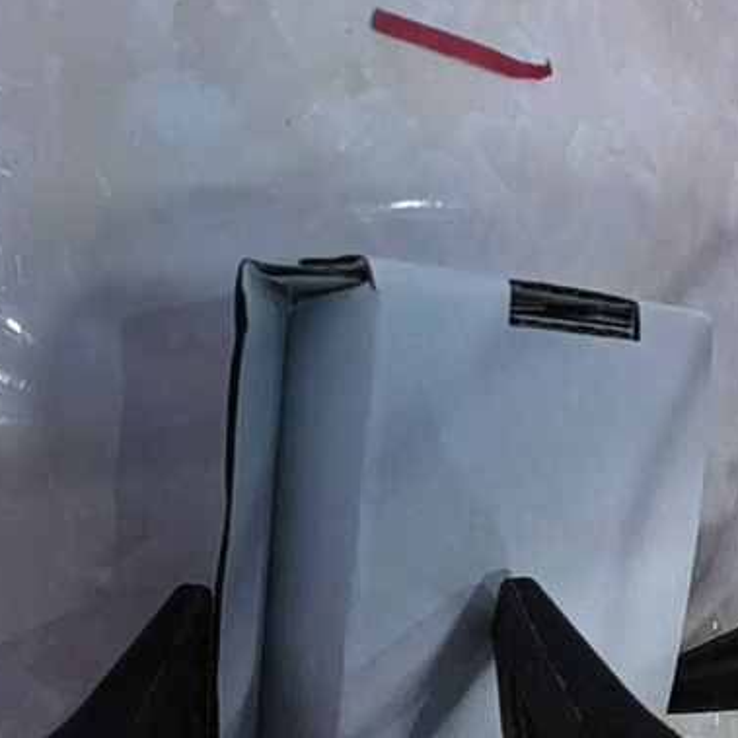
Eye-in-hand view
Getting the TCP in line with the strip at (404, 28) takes 11 mm right and 73 mm up.
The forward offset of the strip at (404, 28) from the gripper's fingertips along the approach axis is 76 mm.
